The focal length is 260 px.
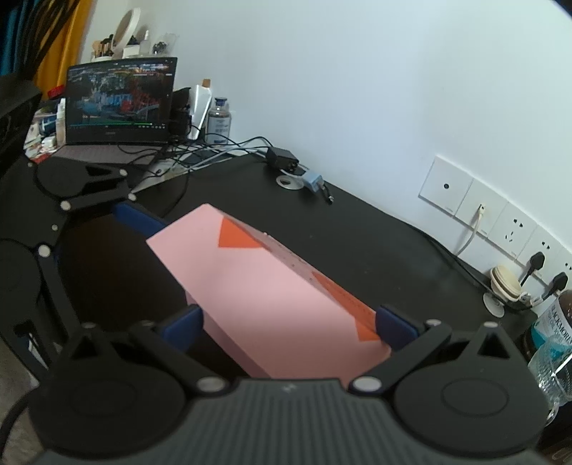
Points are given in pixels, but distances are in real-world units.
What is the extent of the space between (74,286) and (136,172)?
32.0 centimetres

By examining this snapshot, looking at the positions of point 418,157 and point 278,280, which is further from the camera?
point 418,157

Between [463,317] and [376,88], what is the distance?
1.488 ft

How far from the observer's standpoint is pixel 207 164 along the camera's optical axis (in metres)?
0.55

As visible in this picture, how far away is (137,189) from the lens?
0.44 m

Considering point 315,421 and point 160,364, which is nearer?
point 315,421

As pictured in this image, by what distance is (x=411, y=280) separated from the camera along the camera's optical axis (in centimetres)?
38.3

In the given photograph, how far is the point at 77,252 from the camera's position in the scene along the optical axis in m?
0.28

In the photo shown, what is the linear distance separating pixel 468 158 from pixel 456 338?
467 mm

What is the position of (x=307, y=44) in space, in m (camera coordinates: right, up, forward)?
(0.046, 0.454, 0.479)

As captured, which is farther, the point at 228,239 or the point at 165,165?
the point at 165,165

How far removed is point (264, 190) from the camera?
1.644 feet

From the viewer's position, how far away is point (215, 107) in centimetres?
66.3

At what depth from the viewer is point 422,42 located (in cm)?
34.2

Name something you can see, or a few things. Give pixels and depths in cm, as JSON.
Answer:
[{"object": "pink box", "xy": [272, 297], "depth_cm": 13.6}]

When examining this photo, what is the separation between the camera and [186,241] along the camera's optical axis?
0.16 metres

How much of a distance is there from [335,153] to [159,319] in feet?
1.61

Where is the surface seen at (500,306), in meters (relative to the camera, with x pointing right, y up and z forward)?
(0.401, -0.120, 0.365)
